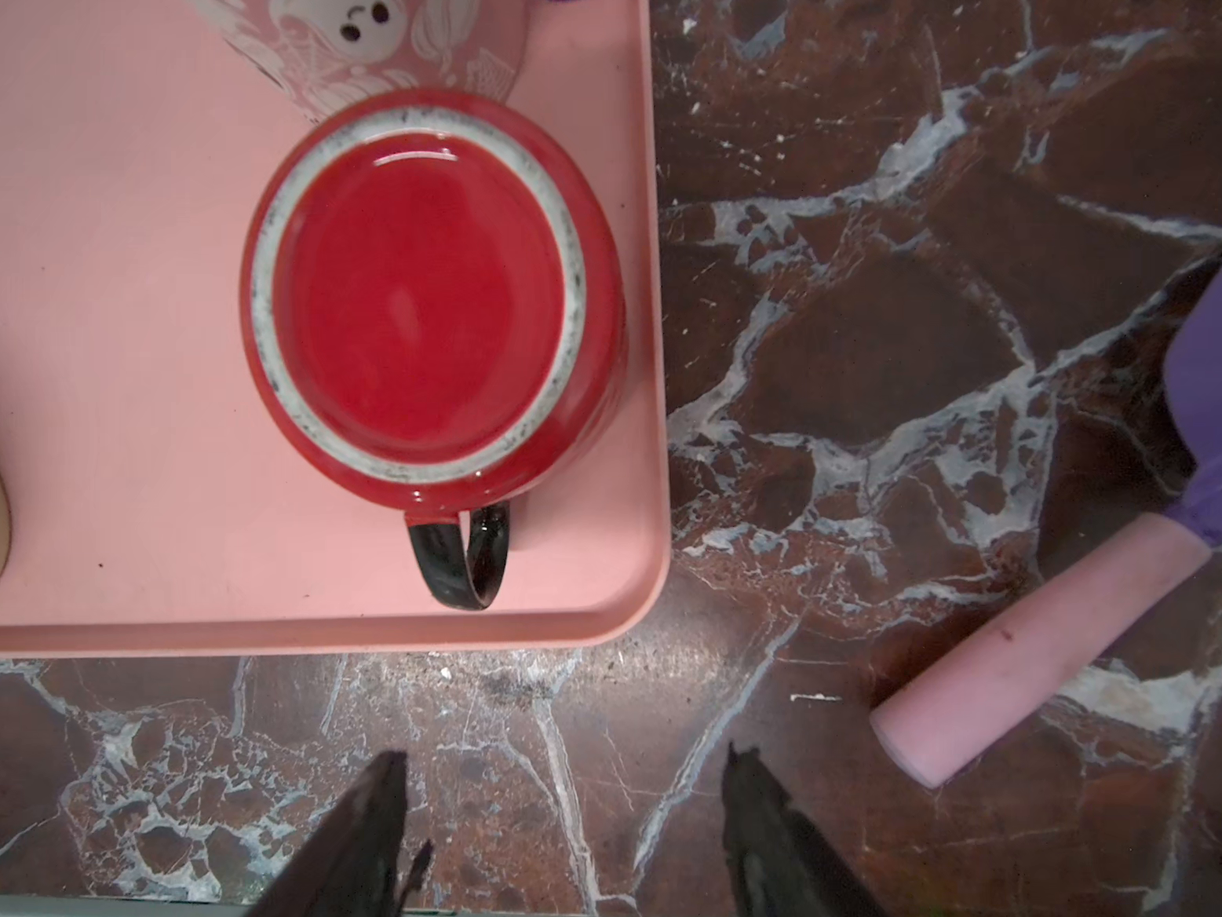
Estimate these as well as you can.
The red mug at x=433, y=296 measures 7.9 centimetres across.
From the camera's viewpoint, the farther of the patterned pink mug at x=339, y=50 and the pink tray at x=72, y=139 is the pink tray.
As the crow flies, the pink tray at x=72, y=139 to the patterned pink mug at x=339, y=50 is 15.4 centimetres.
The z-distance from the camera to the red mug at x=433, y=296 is 10.9 centimetres.
